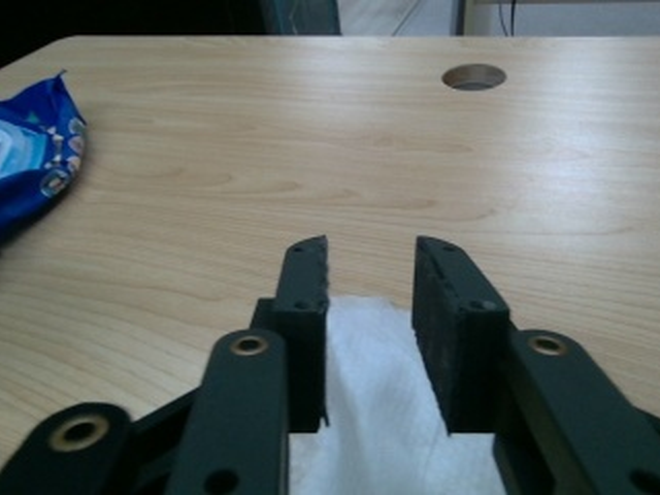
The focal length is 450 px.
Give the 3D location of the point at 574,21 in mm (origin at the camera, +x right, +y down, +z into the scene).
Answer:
(729, -674, 1318)

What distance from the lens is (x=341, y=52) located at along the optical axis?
1.404 feet

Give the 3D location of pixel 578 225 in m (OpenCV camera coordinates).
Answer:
(0.126, -0.011, 0.225)

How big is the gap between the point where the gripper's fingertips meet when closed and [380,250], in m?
0.121

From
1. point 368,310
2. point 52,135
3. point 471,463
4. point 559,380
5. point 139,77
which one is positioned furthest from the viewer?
point 139,77

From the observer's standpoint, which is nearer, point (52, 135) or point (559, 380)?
point (559, 380)

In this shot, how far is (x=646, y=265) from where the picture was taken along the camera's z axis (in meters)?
0.201

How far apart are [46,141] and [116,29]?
46.45 inches

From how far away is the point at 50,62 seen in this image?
0.528 metres

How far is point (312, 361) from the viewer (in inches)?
3.09

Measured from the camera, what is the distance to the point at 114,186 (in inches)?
12.33

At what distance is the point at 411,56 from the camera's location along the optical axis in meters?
0.398

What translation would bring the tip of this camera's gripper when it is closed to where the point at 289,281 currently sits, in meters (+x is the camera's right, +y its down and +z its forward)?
(-0.018, 0.000, -0.026)

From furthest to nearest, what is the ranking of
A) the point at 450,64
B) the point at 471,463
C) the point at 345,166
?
the point at 450,64
the point at 345,166
the point at 471,463

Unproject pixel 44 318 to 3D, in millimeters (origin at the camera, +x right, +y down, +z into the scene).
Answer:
(-148, 37, 233)

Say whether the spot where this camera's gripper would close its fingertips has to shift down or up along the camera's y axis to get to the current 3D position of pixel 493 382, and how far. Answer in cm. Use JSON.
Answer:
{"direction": "down", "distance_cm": 1.7}

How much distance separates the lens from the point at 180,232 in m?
0.267

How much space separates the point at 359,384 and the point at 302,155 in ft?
0.586

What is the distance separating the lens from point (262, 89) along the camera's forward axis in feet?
1.287

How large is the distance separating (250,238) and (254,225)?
1.0 cm

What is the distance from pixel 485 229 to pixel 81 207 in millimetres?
258

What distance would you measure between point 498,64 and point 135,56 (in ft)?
1.270

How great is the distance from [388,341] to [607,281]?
10.3 cm

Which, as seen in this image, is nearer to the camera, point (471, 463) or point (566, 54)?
point (471, 463)

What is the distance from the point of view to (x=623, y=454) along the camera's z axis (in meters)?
0.048

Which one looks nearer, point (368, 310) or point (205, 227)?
point (368, 310)

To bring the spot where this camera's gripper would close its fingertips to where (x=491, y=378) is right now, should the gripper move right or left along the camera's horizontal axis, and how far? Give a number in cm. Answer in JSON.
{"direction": "right", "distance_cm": 1.8}
